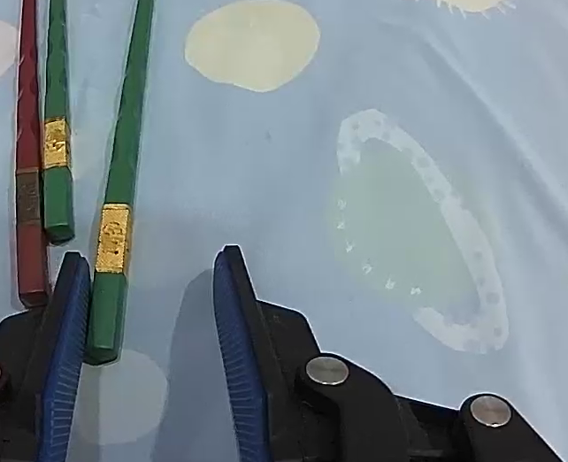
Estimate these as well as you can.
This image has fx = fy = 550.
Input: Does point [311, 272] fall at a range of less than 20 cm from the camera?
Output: Yes.
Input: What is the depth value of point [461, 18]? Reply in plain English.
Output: In camera coordinates, point [461, 18] has a depth of 18.6 cm.
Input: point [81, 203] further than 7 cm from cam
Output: Yes.
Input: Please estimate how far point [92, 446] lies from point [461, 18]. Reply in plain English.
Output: The actual distance between point [92, 446] and point [461, 18] is close to 18.0 cm.
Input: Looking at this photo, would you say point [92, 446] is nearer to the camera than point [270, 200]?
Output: Yes.
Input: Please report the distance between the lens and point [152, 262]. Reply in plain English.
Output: Point [152, 262] lies at roughly 12.9 cm from the camera.
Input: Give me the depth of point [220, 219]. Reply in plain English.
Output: The photo places point [220, 219] at a depth of 13.7 cm.
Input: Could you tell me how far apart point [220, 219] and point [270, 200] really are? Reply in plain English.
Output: Going straight from point [220, 219] to point [270, 200] covers 1.4 cm.
